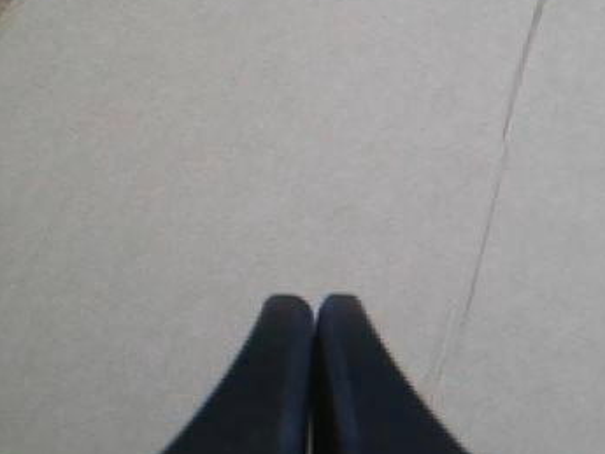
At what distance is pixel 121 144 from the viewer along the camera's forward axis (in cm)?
30.6

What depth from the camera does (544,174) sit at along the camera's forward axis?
31.5cm

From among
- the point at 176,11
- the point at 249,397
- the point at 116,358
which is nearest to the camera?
the point at 249,397

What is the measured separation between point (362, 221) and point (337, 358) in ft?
0.67

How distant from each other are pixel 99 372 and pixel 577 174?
18.0 centimetres

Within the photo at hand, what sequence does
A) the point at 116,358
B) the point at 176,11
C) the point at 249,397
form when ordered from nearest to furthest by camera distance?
1. the point at 249,397
2. the point at 116,358
3. the point at 176,11

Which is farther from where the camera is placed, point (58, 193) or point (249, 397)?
point (58, 193)

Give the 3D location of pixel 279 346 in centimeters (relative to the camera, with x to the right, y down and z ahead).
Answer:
(-0.3, 1.4, 10.3)

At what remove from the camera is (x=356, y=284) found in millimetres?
294

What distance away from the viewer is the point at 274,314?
113mm

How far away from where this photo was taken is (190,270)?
0.29m

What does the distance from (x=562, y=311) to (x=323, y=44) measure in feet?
0.43

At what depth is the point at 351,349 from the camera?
0.10m

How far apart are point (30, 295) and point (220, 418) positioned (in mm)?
210

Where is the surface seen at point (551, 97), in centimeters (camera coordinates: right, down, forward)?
(9.5, -4.9, 32.7)

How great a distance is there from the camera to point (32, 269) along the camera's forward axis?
28.7 cm

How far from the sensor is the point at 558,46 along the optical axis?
33.6 centimetres

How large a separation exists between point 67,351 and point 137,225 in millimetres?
46

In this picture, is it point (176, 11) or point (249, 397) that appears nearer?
point (249, 397)

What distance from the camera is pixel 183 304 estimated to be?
28.7cm

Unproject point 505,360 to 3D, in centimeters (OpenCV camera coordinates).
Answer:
(6.6, 4.3, 28.9)

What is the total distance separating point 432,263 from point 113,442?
11.7 centimetres
